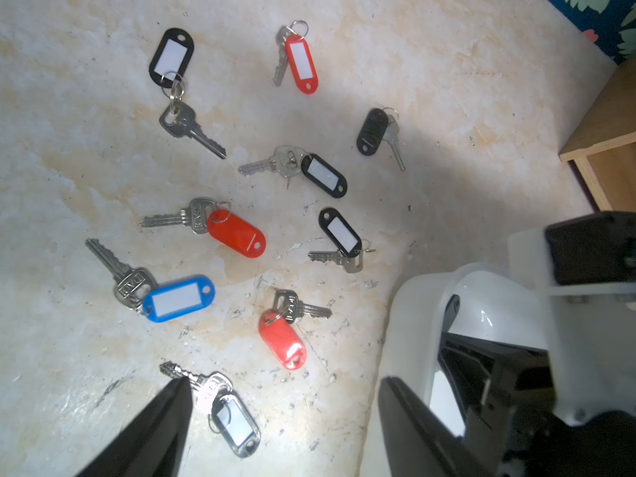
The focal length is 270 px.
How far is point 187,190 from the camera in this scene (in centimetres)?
18.9

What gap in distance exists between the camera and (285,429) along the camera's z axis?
20.5 cm

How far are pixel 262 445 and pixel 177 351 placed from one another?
0.09 meters

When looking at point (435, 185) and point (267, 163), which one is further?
point (435, 185)

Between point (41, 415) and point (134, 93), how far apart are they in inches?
8.00

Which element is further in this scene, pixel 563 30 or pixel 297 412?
pixel 563 30

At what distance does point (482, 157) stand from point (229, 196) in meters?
0.29

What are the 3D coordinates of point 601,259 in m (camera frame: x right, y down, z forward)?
(0.113, 0.008, 0.118)

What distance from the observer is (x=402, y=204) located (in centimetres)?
27.3

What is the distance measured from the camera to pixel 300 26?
24.3 cm

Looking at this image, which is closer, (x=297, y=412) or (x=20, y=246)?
(x=20, y=246)

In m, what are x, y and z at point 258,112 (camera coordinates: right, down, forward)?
(-0.050, -0.098, 0.218)

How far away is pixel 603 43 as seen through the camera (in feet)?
1.57

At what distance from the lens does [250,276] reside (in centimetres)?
20.4

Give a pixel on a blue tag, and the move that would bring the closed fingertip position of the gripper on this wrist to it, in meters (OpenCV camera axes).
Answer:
[178,299], offset (-0.089, -0.011, 0.084)

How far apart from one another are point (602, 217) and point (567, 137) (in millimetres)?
389

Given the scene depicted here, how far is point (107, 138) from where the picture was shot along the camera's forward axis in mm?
171

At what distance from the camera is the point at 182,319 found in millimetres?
181
